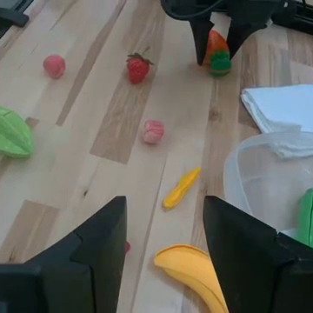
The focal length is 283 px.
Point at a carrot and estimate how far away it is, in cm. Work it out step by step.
Pixel: (216, 48)
Endpoints: (216, 76), (222, 35)
Span in the image = √((222 − 216)² + (76 − 35)²) = 41 px
Real span ≈ 6.4 cm
Distance = focal length × real span ÷ span in the image = 283 × 6.4 ÷ 41 = 44.2 cm
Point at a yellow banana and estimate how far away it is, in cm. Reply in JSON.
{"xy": [191, 264], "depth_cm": 25.5}
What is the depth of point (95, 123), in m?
0.35
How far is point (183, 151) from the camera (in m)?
0.35
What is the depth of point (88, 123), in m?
0.35
